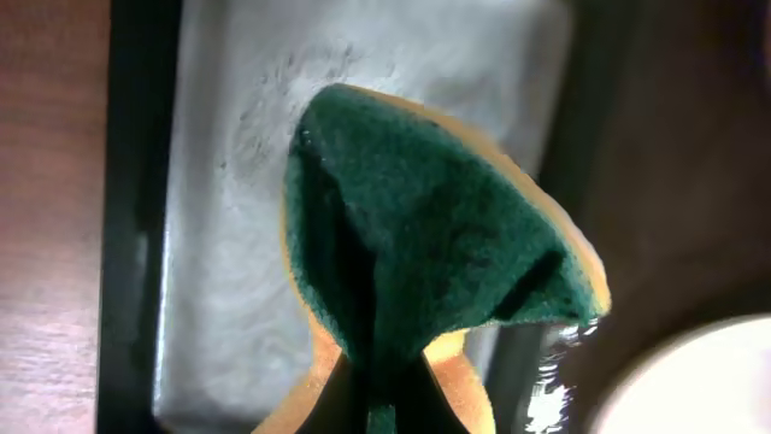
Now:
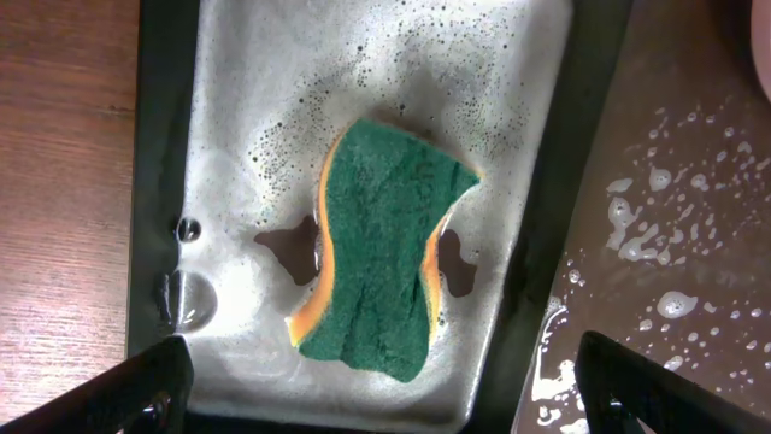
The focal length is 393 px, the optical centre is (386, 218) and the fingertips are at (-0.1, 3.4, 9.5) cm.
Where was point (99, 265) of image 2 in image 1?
[80, 283]
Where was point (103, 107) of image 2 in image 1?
[85, 123]
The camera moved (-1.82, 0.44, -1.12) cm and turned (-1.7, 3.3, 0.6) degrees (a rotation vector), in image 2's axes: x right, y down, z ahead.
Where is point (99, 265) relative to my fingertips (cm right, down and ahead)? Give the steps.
Match in image 1: (80, 283)
Lens distortion: small
Without the rotation = (80, 283) rotated by (1.7, -3.3, -0.6) degrees = (44, 277)
Disparity in x = 44 − 99 = -55 px
Pixels from centre = 44 − 386 = -342 px
Depth = (focal length × move right − pixels from centre × move ahead) / disparity = (393 × (-1.82) − (-342) × (-1.12)) / (-55) = (-715.26 − 383.04) / (-55) = -1098.3 / (-55) = 20.0 cm
Right of the camera ≈ -14.8 cm
Down from the camera ≈ 2.5 cm
From the fingertips = (right, down, depth) − fingertips = (-14.8, 2.5, 20.0) − (-0.1, 3.4, 9.5) = (-14.7, -0.9, 10.5) cm
Is that point where the fingertips would close? no
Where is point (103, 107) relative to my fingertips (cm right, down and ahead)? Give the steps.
Match in image 1: (85, 123)
Lens distortion: small
Without the rotation = (85, 123) rotated by (1.7, -3.3, -0.6) degrees = (44, 109)
Disparity in x = 44 − 103 = -59 px
Pixels from centre = 44 − 386 = -342 px
Depth = (focal length × move right − pixels from centre × move ahead) / disparity = (393 × (-1.82) − (-342) × (-1.12)) / (-59) = (-715.26 − 383.04) / (-59) = -1098.3 / (-59) = 18.6 cm
Right of the camera ≈ -13.6 cm
Down from the camera ≈ -5.3 cm
From the fingertips = (right, down, depth) − fingertips = (-13.6, -5.3, 18.6) − (-0.1, 3.4, 9.5) = (-13.5, -8.7, 9.1) cm
Is that point where the fingertips would close? no
